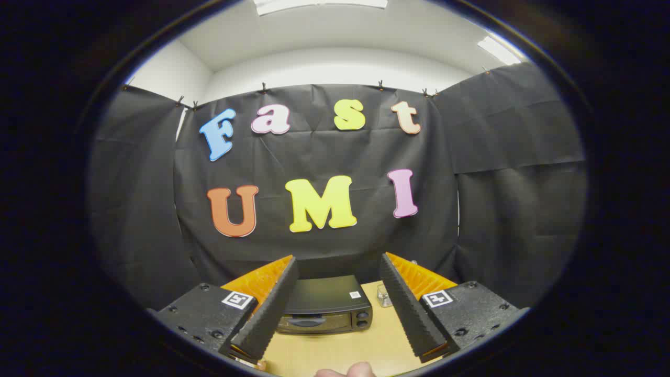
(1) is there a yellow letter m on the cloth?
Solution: yes, there is
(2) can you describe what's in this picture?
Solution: it's a fisheye view of a setup with dark cloth hung up at the back and colorful letters stuck on it. a two-jaw gripper with orange and black fingers reaches in from the bottom, over a light wood-look tabletop. a dark boxy appliance sits on the table between the jaws, and there are bright lights on the ceiling.
(3) From where the camera is, is the toaster oven at (x=326, y=306) the more distant one compared to the spot at pixel (x=388, y=216)? Write 1 for yes and 0 for no.
Solution: 0
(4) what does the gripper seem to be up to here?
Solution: holding its jaws open in front of a small oven, not gripping anything yet
